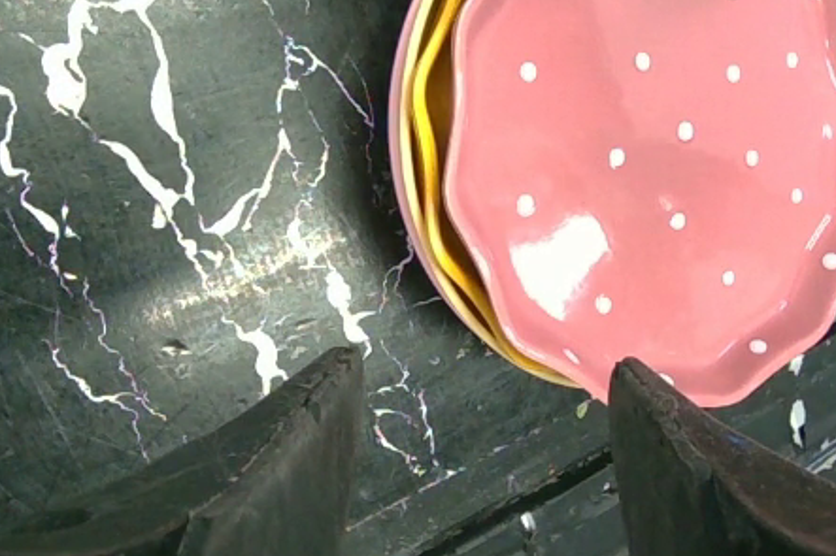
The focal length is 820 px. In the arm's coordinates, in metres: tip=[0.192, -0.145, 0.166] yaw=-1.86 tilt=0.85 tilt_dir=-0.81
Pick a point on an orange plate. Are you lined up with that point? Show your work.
Orange plate: pixel (436, 115)
Going straight down, the gripper lands at: (265, 257)
Gap right in the image ~ 0.039 m
Gap up in the image ~ 0.048 m
Image right, in the arm's axes = (cos(yaw), sin(yaw)) = (cos(-1.86), sin(-1.86)) = (-0.285, -0.958)
Image up, in the arm's axes = (-sin(yaw), cos(yaw)) = (0.958, -0.285)
Move = gap right * image right + gap up * image up = 0.039 * (-0.285, -0.958) + 0.048 * (0.958, -0.285) = (0.035, -0.051) m
Target = tip + move = (0.192, -0.145) + (0.035, -0.051) = (0.227, -0.196) m
Length of the move = sqrt(0.035**2 + (-0.051)**2) = 0.062 m
Lined up (within 0.02 m)? 0.062 >= 0.02, so no
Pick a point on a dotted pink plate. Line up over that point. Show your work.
Dotted pink plate: pixel (672, 115)
Going straight down, the gripper lands at: (265, 257)
Gap right in the image ~ 0.134 m
Gap up in the image ~ 0.049 m
Image right, in the arm's axes = (cos(yaw), sin(yaw)) = (cos(-1.86), sin(-1.86)) = (-0.285, -0.958)
Image up, in the arm's axes = (-sin(yaw), cos(yaw)) = (0.958, -0.285)
Move = gap right * image right + gap up * image up = 0.134 * (-0.285, -0.958) + 0.049 * (0.958, -0.285) = (0.009, -0.142) m
Target = tip + move = (0.192, -0.145) + (0.009, -0.142) = (0.201, -0.287) m
Length of the move = sqrt(0.009**2 + (-0.142)**2) = 0.142 m
Lined up to begin with (within 0.02 m)? 0.142 >= 0.02, so no
